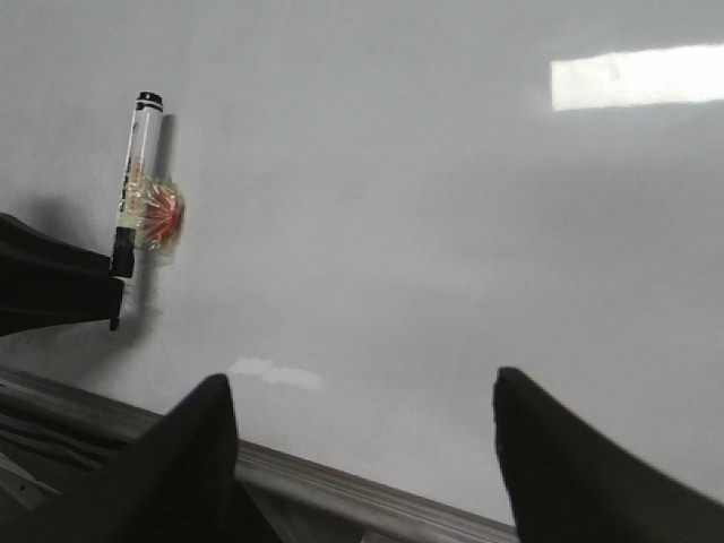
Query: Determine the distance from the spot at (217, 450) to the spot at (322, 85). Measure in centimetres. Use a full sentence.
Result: The spot at (322, 85) lies at a distance from the spot at (217, 450) of about 23.7 cm.
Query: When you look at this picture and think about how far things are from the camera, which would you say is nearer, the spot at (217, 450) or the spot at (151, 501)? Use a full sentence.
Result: Looking at the spot at (217, 450) and the spot at (151, 501), what sits nearer the lens is the spot at (151, 501).
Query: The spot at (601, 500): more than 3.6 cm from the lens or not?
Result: yes
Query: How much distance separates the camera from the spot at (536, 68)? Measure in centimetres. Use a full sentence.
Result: As far as I can tell, the spot at (536, 68) is 24.8 cm from the camera.
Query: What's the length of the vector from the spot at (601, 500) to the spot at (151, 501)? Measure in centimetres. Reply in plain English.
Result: Straight-line distance, the spot at (601, 500) to the spot at (151, 501): 5.5 cm.
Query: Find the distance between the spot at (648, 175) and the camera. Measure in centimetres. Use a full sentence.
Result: The camera sees the spot at (648, 175) at a depth of 22.3 cm.
